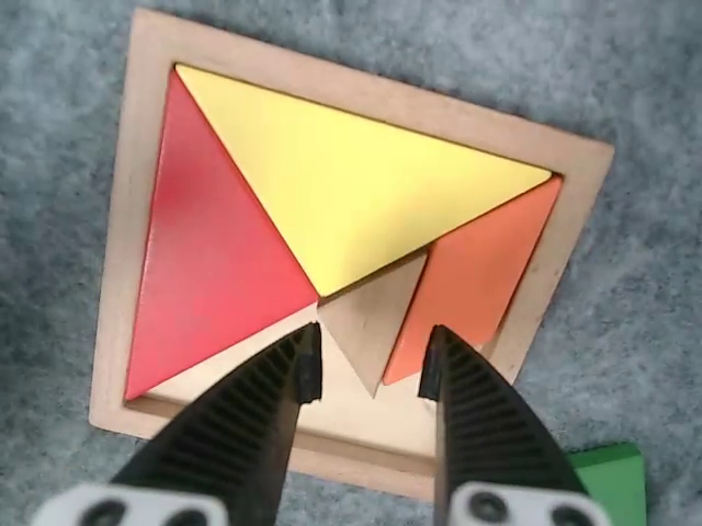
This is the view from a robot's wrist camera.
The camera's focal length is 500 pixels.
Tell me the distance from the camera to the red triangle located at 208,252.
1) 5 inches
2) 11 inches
1
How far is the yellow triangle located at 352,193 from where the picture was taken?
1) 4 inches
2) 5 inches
2
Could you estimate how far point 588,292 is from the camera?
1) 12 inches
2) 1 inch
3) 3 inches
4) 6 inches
4
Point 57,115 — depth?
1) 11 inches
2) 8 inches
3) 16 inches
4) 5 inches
4
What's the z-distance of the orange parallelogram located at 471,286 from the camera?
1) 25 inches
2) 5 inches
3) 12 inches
2
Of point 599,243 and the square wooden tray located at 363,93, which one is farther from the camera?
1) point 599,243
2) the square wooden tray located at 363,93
1
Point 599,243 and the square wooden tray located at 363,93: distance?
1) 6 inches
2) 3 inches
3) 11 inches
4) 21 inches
2
